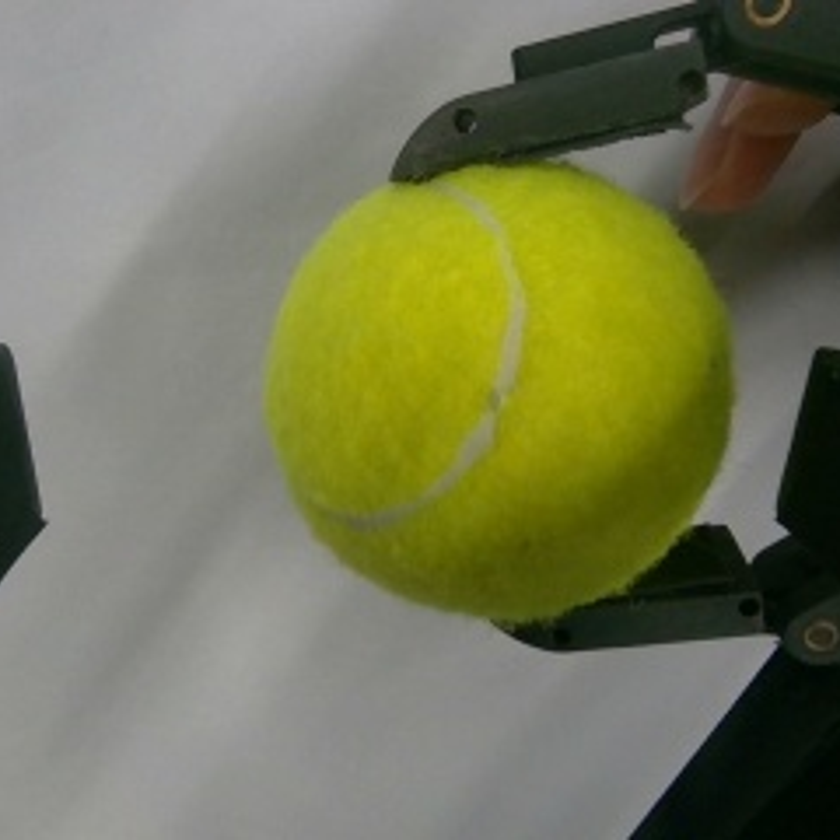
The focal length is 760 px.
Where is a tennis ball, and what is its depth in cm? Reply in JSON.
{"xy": [502, 393], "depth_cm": 9.0}
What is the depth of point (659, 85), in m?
0.102
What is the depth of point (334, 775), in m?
0.199
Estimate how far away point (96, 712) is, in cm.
18.5
